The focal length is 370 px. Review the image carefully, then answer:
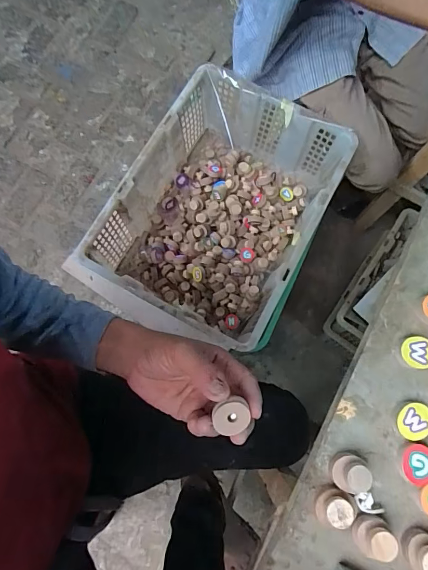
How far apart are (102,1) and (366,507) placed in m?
2.059

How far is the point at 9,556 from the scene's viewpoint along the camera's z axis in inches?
10.55

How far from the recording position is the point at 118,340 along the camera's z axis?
0.378 m

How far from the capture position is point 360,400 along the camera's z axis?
0.318 meters

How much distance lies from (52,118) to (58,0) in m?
0.684

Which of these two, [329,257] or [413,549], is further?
[329,257]

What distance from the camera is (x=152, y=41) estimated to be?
1505 mm

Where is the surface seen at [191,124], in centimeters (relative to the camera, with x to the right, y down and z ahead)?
(-5.2, -36.7, 85.1)

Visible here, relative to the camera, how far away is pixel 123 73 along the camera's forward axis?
143.9 centimetres

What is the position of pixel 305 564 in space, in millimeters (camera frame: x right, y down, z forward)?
(71, 218, 290)

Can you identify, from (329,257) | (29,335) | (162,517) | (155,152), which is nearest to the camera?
(29,335)

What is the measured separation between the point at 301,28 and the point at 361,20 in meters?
0.121

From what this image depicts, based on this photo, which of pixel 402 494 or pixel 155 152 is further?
pixel 155 152

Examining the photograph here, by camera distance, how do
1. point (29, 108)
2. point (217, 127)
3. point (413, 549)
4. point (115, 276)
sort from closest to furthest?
point (413, 549) < point (115, 276) < point (217, 127) < point (29, 108)

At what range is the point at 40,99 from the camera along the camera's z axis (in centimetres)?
141.2

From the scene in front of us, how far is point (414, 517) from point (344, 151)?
66.0 cm

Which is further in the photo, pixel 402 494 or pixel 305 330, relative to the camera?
pixel 305 330

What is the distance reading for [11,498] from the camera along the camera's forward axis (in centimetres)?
28.1

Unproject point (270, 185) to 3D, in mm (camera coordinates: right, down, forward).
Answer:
(125, -219, 816)

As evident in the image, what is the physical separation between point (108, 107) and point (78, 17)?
21.29 inches

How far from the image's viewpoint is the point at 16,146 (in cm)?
135.6

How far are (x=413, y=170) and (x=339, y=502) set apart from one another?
2.579 ft

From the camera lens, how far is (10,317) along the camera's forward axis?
0.412m
